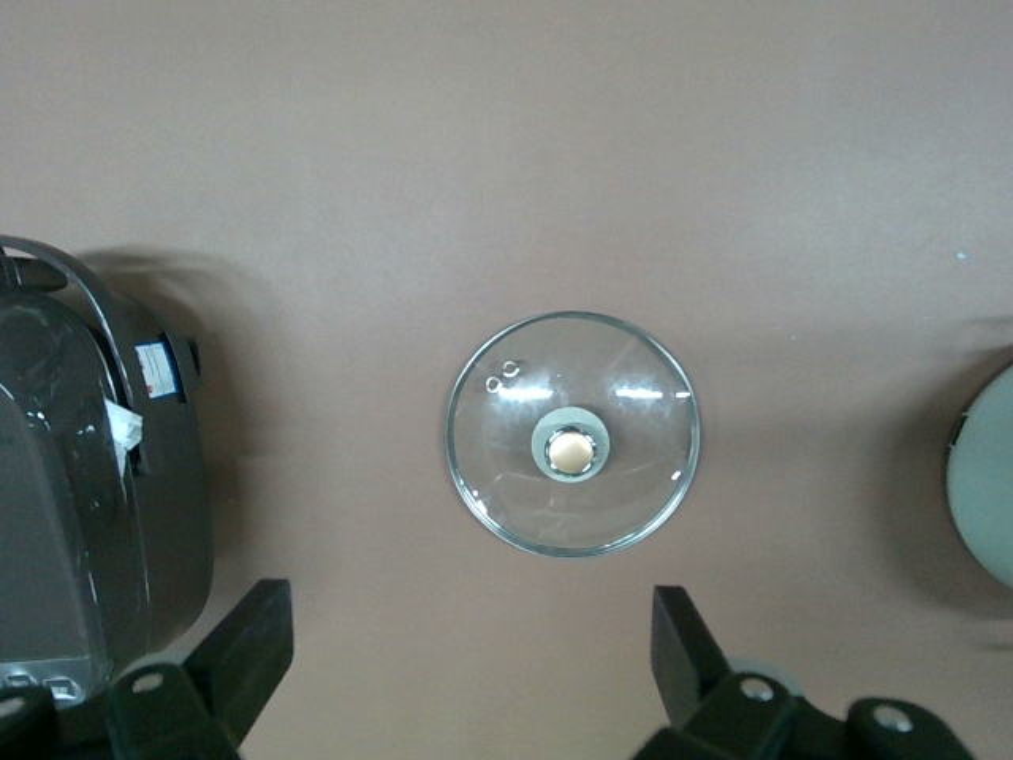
- In the real world, how wide is the lid at pixel (575, 415) in inches?
= 9.4
- What's the camera's distance to the lid at pixel (575, 415) in inches?
= 21.7
